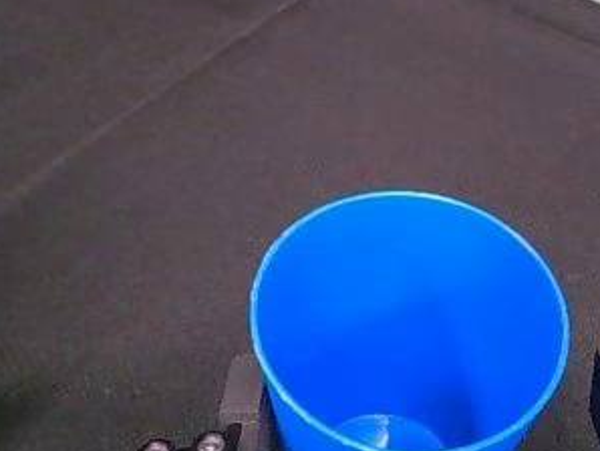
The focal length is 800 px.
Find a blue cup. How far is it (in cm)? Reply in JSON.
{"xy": [407, 321], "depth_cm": 18.9}
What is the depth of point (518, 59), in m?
0.358
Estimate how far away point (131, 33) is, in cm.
35.7
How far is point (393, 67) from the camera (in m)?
0.348
